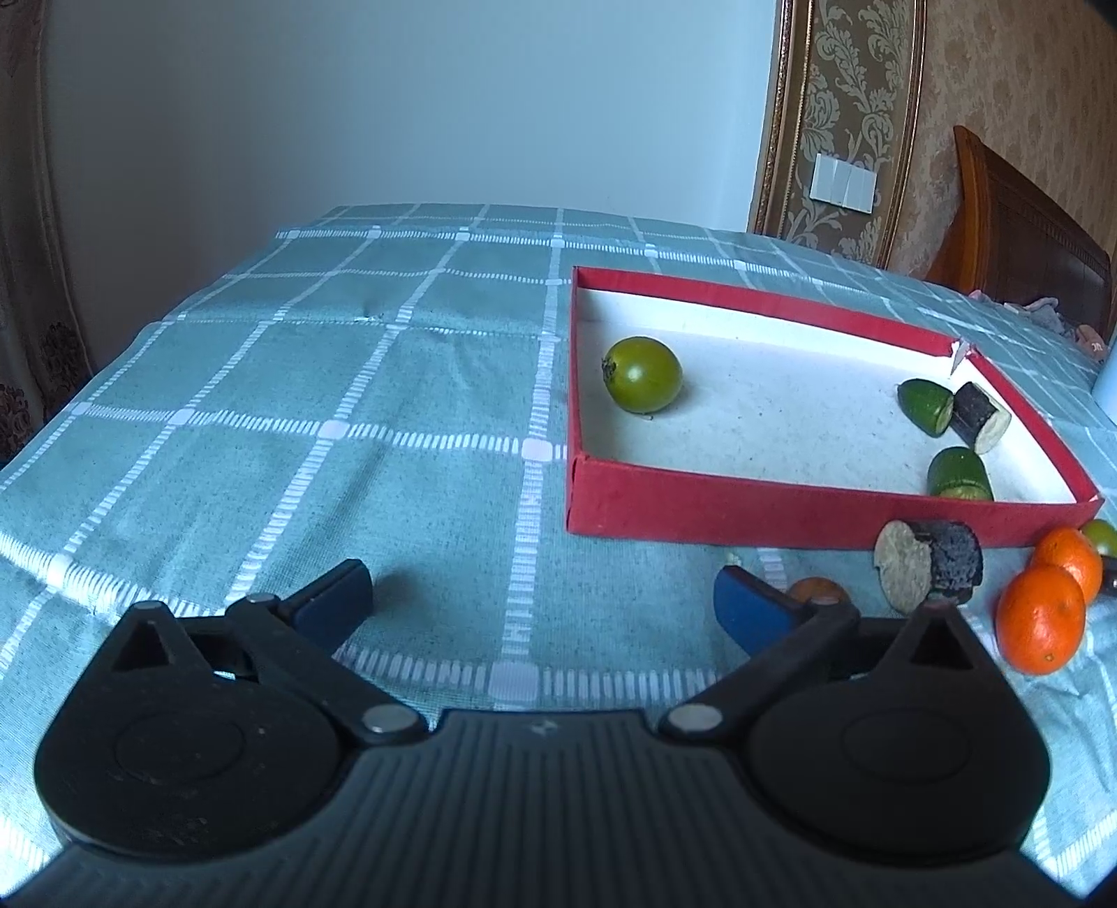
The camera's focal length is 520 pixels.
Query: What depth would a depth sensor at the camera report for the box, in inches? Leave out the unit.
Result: 9.0
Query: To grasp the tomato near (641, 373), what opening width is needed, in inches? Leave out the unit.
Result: 1.3
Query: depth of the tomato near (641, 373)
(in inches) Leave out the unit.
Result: 8.6
